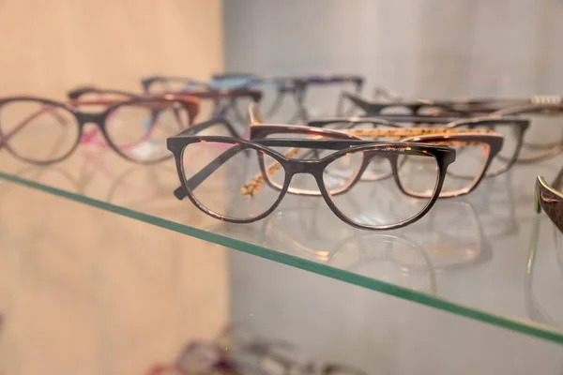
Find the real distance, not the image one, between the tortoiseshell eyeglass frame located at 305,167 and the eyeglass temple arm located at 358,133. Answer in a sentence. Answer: A string stretched from the tortoiseshell eyeglass frame located at 305,167 to the eyeglass temple arm located at 358,133 would measure 5.6 cm.
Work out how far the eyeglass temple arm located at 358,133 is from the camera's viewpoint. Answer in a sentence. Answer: The depth of the eyeglass temple arm located at 358,133 is 39.2 cm.
